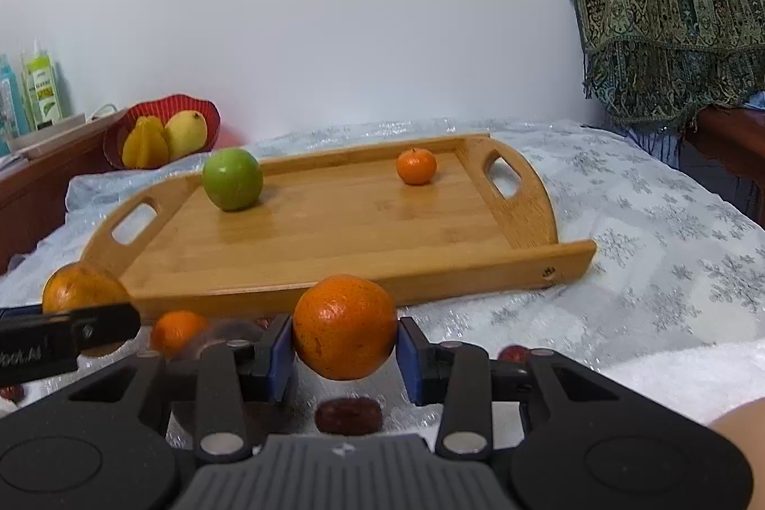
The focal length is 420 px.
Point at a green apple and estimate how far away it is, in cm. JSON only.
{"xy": [230, 174], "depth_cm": 36.8}
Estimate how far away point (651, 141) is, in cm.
57.7
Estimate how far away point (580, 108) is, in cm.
72.2
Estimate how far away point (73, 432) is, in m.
0.051
